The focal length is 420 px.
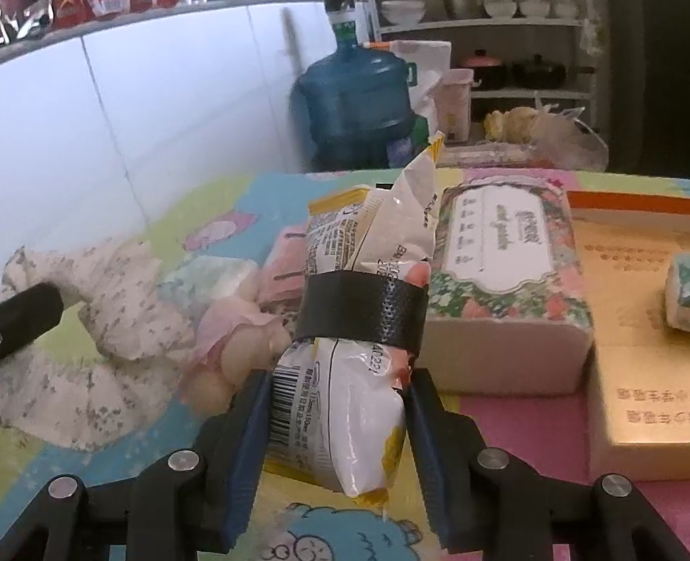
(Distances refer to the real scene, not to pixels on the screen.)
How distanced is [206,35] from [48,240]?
0.44 m

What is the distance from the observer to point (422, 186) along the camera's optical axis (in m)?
0.13

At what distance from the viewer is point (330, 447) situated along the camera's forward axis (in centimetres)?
9.2

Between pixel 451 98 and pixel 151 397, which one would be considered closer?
pixel 151 397

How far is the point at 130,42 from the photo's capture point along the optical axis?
426 millimetres

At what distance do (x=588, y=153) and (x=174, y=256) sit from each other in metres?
0.96

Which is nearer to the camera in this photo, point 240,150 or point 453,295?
point 453,295

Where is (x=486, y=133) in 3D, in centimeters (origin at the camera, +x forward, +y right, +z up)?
(132.3, 49.2, 50.6)

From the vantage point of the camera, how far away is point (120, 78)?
42.1 centimetres

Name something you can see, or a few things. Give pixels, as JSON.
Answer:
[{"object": "big blue water jug", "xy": [355, 101]}, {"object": "dark fridge", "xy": [672, 46]}]

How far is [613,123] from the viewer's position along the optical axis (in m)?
1.66

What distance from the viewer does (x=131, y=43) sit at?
42.8cm

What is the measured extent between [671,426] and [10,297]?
300 mm

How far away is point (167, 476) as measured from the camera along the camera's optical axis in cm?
7.0

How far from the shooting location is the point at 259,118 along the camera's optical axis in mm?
767

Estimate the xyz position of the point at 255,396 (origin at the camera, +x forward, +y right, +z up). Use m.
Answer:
(0.101, -0.023, -0.029)

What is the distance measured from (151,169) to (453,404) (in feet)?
1.57

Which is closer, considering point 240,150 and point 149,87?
point 149,87
